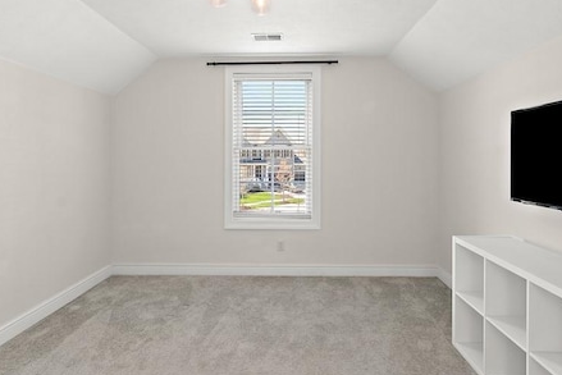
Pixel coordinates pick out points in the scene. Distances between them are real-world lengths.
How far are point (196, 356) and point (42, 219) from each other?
1.86 metres

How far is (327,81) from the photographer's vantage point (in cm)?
458

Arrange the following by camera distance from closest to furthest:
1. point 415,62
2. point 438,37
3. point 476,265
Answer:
point 476,265
point 438,37
point 415,62

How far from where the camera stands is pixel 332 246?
471cm

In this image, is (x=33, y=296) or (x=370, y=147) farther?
(x=370, y=147)

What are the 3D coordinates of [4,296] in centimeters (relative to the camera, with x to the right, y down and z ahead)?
(-203, 79, 313)

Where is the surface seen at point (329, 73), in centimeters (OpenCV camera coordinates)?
(56, -130, 456)

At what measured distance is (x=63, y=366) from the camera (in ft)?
9.01

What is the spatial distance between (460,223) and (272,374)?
245cm

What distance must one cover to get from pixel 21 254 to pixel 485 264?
3385 mm

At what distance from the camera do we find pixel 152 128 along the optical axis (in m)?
4.70

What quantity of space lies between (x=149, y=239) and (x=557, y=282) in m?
4.03

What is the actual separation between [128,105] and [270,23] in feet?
7.06

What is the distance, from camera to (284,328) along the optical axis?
3306 mm

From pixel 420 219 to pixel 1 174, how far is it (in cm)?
397

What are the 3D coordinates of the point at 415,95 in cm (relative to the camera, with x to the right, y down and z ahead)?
(152, -105, 453)

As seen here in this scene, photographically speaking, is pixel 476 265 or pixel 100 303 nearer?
pixel 476 265

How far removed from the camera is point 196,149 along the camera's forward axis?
4.69 m

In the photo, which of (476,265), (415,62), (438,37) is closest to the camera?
(476,265)

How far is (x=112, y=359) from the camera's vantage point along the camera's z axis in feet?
9.31

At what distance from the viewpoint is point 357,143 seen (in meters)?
4.60

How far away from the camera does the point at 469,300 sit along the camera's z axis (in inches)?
106

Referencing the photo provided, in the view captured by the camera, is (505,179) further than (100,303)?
No
